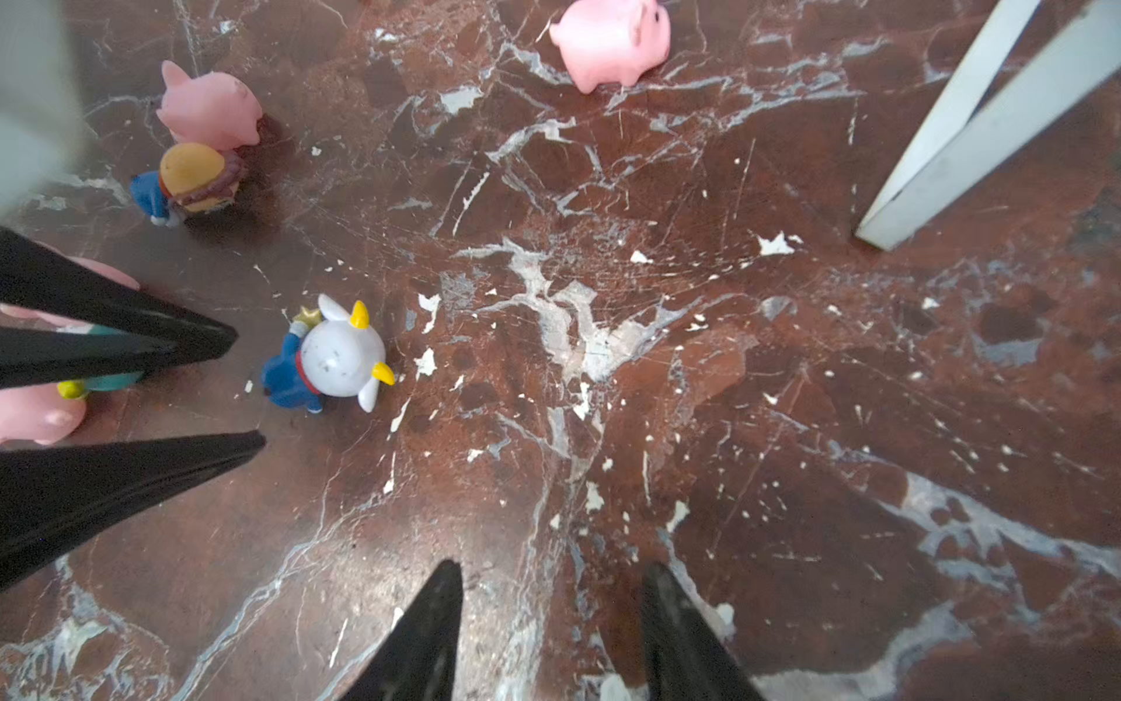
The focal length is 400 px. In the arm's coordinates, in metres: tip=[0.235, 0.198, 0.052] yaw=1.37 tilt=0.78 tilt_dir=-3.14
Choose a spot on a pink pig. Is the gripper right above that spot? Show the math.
Pink pig: at (609, 35)
Spot straight below the gripper: (566, 548)
Gap right in the picture ≈ 0.024 m
Gap up in the picture ≈ 0.181 m
Picture right, in the arm's axes = (cos(yaw), sin(yaw)) = (cos(1.37), sin(1.37)) = (0.199, 0.980)
Picture up, in the arm's axes = (-sin(yaw), cos(yaw)) = (-0.980, 0.199)
Move = gap right · picture right + gap up · picture up = 0.024 · (0.199, 0.980) + 0.181 · (-0.980, 0.199) = (-0.173, 0.060) m
New position = tip + move = (0.235, 0.198) + (-0.173, 0.060) = (0.062, 0.258) m
Distance to move = √((-0.173)² + 0.060²) = 0.183 m
Lined up (within 0.02 m)? 0.183 ≥ 0.02, so no
